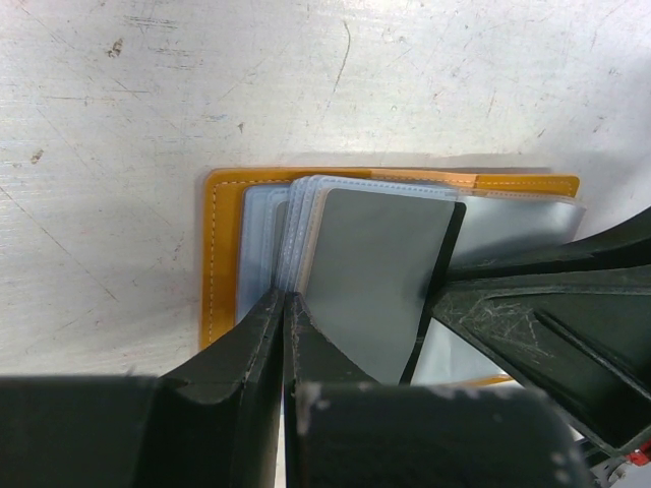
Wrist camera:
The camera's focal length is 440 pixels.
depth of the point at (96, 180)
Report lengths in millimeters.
It's 117 millimeters away.
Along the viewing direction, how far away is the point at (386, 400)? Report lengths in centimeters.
Its depth is about 3 centimeters.
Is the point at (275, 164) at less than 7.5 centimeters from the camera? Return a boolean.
False
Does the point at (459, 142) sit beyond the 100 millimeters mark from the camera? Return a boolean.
True
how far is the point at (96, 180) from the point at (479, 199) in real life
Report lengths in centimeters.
Around 13 centimeters.
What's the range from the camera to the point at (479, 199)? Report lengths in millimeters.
Around 169 millimeters.
